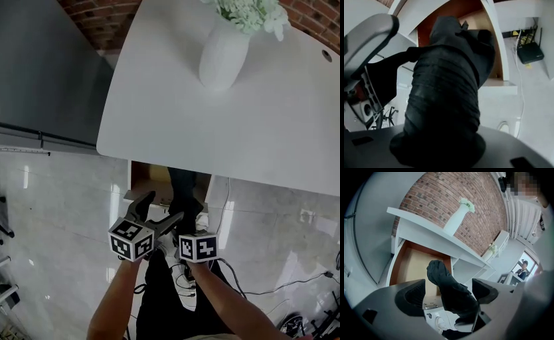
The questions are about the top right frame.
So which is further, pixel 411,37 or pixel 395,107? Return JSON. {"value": "pixel 395,107"}
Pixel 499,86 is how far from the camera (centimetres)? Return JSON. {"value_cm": 9.3}
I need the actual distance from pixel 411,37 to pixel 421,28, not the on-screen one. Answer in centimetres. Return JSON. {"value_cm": 7.3}
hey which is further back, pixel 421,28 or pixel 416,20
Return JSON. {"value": "pixel 421,28"}
